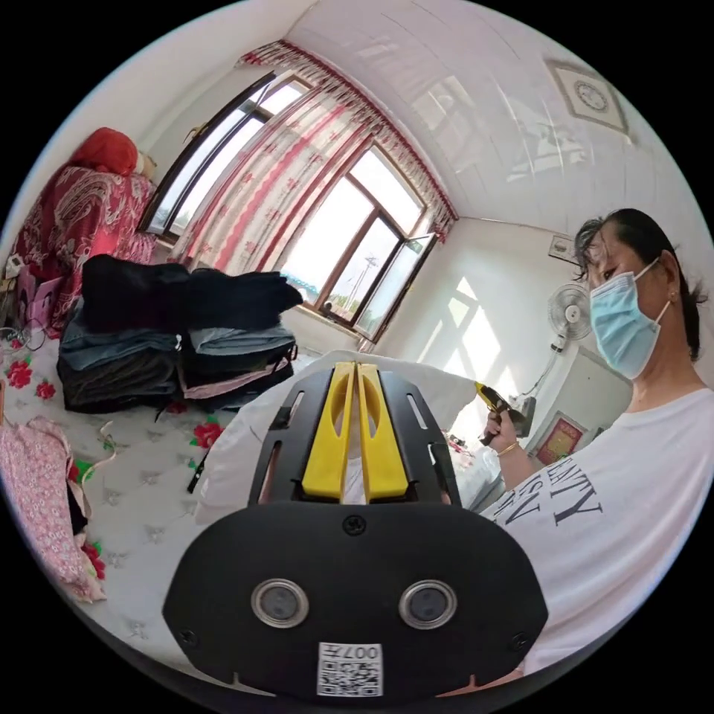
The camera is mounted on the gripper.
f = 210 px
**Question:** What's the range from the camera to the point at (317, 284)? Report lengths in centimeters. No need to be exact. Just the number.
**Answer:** 324

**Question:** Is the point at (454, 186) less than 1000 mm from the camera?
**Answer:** No.

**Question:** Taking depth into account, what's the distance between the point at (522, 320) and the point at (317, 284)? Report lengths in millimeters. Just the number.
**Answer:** 3224

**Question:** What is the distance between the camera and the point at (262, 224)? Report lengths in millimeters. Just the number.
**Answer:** 2304

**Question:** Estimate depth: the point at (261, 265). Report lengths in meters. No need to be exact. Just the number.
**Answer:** 2.51

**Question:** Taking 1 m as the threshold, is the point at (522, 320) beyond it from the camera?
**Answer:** Yes.

